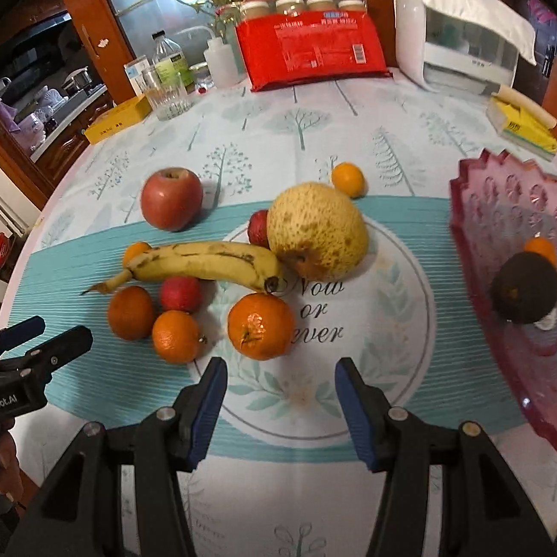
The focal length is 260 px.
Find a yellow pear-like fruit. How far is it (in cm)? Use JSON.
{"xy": [316, 229], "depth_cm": 14.8}
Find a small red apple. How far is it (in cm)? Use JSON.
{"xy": [171, 198], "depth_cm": 21.1}
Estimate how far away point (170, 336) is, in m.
0.164
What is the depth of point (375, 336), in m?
0.180
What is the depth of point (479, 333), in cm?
16.4
